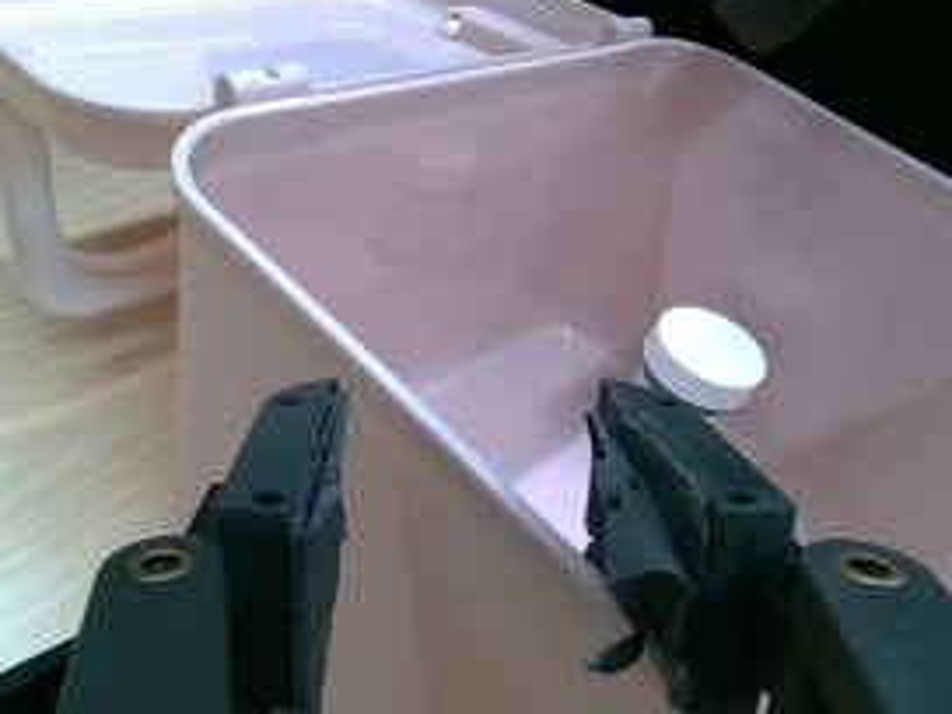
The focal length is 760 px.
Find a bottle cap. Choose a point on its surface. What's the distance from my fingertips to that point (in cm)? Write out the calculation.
Where the fingertips would meet: pixel (475, 449), depth ≈ 11.2 cm
Bottle cap: pixel (705, 358), depth ≈ 25.9 cm
Forward = object depth - fingertip depth = 25.9 - 11.2 = 14.7 cm
Right of the fingertips ≈ 9.3 cm
Down from the fingertips ≈ -2.2 cm
Total distance = √(forward² + right² + down²) = √(14.7² + 9.3² + (-2.2)²) = 17.5 cm
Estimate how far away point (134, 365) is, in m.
0.27
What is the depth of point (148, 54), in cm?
26.6
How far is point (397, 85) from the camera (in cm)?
18.8
